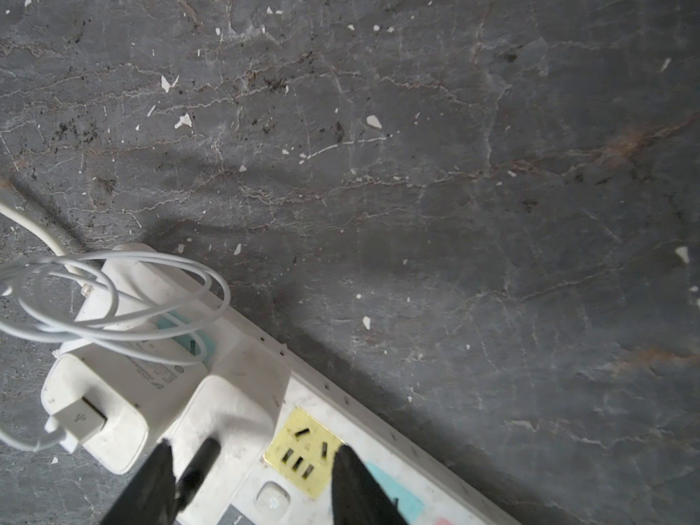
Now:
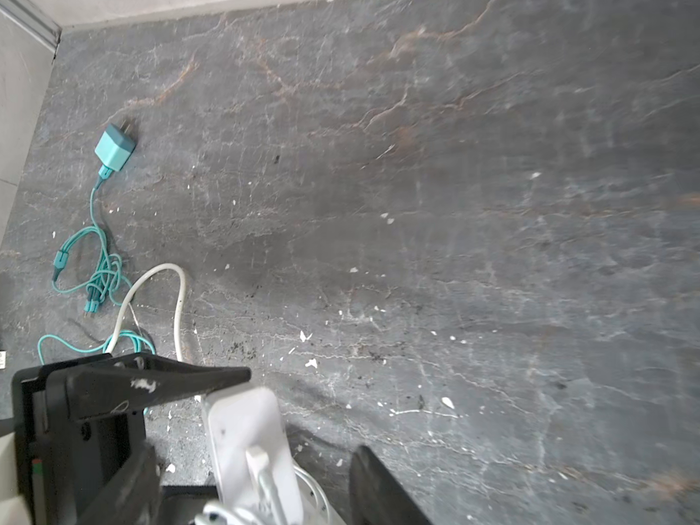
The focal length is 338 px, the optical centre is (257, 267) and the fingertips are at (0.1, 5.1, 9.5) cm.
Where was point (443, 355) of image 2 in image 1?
[364, 57]
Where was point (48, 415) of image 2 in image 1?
out of view
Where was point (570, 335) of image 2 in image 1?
out of view
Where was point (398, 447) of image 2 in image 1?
[314, 202]
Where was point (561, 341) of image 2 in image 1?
out of view
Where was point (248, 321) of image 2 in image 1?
[77, 83]
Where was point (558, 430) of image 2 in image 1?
[507, 117]
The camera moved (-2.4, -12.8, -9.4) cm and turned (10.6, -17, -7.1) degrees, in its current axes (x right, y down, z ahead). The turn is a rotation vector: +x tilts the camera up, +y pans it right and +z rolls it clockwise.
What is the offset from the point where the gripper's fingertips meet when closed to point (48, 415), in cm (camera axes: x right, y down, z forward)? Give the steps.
In image 1: out of view, so can't triangulate
Estimated depth: about 13.9 cm
Right of the camera: about -8.6 cm
Down from the camera: about 5.7 cm
From the fingertips = (right, down, depth) - fingertips = (-8.6, 5.7, 13.9) - (0.1, 5.1, 9.5) = (-8.7, 0.6, 4.4) cm
Is that point where the fingertips would close? no
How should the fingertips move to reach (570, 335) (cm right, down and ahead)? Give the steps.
In image 1: out of view, so can't triangulate
Estimated depth: about 23.4 cm
Right of the camera: about 21.9 cm
Down from the camera: about 4.4 cm
From the fingertips = (right, down, depth) - fingertips = (21.9, 4.4, 23.4) - (0.1, 5.1, 9.5) = (21.8, -0.7, 13.9) cm
Is that point where the fingertips would close? no
